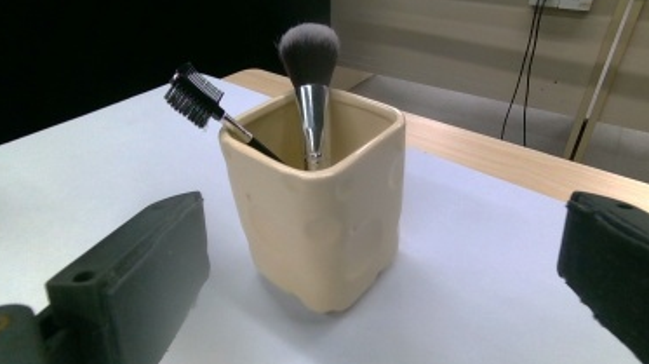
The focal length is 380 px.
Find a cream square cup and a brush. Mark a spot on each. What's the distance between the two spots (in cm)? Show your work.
Cream square cup: pixel (321, 216), depth ≈ 17.6 cm
Brush: pixel (192, 96), depth ≈ 17.9 cm
Gap across the image ≈ 8.3 cm
Depth gap = 17.9 - 17.6 = 0.3 cm
Straight-line distance = √(gap across the image² + depth gap²) = √(8.3² + 0.3²) = 8.3 cm
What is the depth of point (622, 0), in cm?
106.4
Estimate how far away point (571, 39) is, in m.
1.169
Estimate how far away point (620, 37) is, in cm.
110.8
